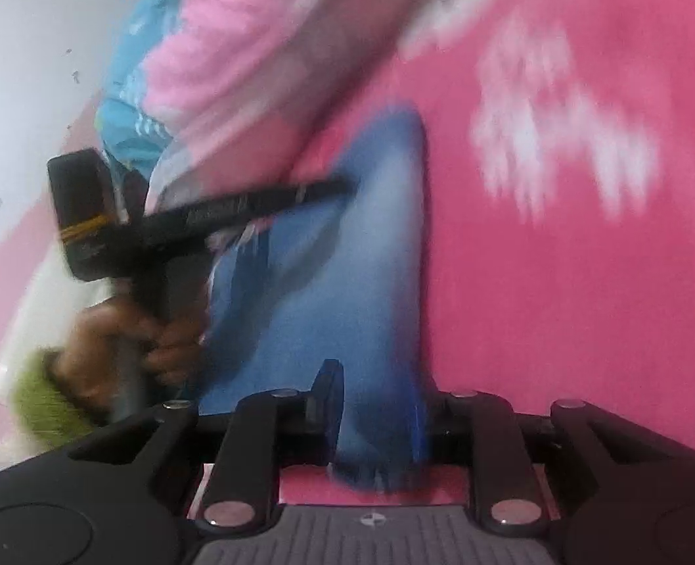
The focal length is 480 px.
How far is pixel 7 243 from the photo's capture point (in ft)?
3.956

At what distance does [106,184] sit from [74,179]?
0.023 meters

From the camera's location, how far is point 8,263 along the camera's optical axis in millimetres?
1188

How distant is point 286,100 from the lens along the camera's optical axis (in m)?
0.561

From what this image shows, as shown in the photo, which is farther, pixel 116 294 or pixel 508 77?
pixel 116 294

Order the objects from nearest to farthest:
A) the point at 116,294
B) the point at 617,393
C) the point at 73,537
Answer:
the point at 73,537 → the point at 617,393 → the point at 116,294

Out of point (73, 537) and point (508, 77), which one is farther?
point (508, 77)

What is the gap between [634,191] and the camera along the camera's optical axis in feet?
0.444

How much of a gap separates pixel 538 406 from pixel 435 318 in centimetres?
7.8

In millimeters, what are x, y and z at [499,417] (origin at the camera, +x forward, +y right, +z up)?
(85, 28, -25)

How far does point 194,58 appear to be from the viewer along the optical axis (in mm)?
547

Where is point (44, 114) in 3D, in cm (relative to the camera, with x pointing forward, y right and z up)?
(143.2, -109.1, 57.6)

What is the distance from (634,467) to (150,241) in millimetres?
261

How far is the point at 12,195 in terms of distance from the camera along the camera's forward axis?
1.275 metres

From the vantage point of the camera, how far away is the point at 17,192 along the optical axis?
1287mm

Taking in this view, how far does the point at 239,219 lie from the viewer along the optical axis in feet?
0.897

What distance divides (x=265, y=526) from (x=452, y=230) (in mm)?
191

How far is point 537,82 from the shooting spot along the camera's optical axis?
210 mm

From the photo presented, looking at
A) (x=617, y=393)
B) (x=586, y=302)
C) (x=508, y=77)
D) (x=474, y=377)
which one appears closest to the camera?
(x=617, y=393)

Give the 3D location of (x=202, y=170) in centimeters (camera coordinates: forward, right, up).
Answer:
(67.8, -21.2, 16.0)

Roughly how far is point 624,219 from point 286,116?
0.519 meters

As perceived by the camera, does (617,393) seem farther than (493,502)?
Yes

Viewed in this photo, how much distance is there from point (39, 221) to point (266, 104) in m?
1.119
